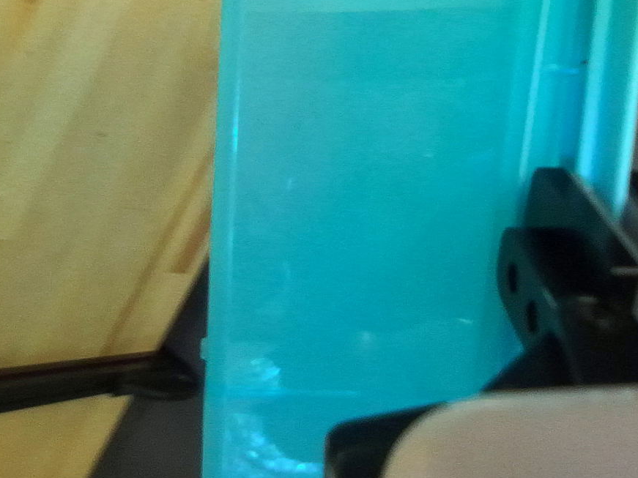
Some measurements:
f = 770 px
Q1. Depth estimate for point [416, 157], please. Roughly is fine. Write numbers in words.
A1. seventeen centimetres

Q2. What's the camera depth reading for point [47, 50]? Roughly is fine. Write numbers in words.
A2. thirty-eight centimetres

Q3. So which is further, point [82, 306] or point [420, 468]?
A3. point [82, 306]

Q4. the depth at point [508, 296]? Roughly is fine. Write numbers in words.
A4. seventeen centimetres

